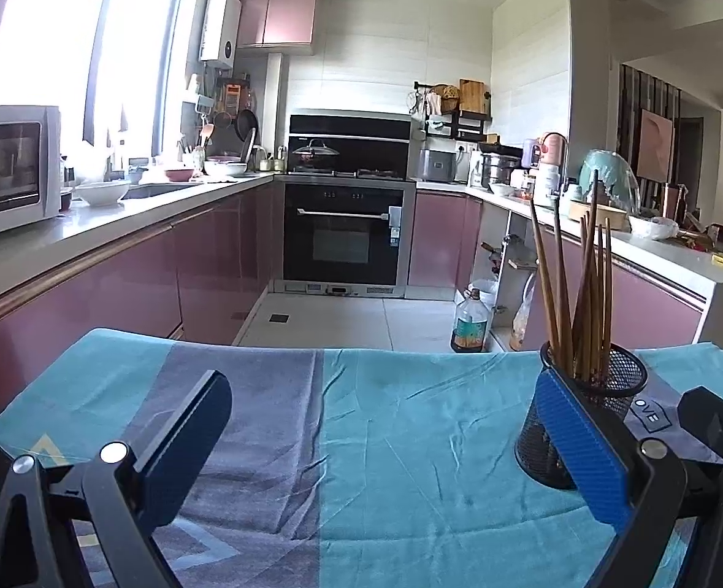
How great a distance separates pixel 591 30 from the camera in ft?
4.326

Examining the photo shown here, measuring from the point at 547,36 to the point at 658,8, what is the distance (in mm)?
1096

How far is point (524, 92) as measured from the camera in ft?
6.436

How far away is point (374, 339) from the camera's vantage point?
77.64 inches

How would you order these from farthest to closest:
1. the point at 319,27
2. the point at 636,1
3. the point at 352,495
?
the point at 319,27
the point at 636,1
the point at 352,495

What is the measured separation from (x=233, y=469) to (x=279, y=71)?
2811 millimetres

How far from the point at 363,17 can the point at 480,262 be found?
2031 millimetres

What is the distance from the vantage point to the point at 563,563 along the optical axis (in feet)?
0.556

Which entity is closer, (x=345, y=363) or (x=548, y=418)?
(x=548, y=418)

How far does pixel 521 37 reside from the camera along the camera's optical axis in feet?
6.167

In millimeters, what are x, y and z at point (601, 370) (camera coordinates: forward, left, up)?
(253, -189, -65)

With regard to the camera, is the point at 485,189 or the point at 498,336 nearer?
the point at 498,336

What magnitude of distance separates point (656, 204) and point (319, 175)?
3.217 m

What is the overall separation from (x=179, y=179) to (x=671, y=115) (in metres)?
4.311

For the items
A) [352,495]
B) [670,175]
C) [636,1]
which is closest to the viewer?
[352,495]

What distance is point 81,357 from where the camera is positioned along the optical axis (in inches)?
13.07

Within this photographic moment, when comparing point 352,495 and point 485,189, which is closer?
point 352,495

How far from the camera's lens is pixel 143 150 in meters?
1.796

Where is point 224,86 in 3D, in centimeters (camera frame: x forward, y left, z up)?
(225.9, 100.0, 144.3)

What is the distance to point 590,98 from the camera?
1455 mm

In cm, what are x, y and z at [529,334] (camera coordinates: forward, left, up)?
(148.0, -70.5, -17.9)

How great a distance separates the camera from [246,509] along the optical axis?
215 millimetres

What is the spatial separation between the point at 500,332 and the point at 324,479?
5.666 ft
